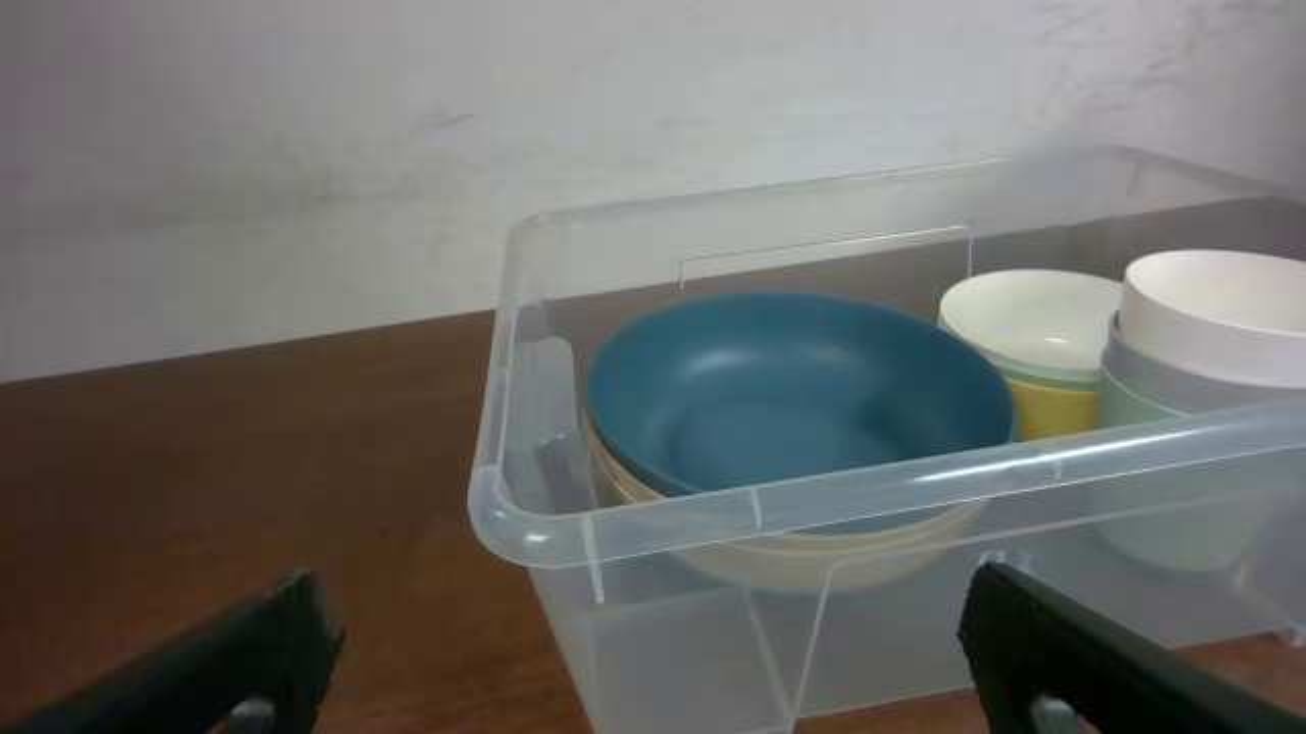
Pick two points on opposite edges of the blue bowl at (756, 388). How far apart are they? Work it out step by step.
Real span ~ 20.3 cm
Edge pixels: (591, 413), (978, 353)
Span in the image = sqrt((978 - 591)**2 + (413 - 353)**2) = 392 px
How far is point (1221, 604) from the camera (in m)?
0.25
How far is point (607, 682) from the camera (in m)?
0.22
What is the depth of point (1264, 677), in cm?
25.3
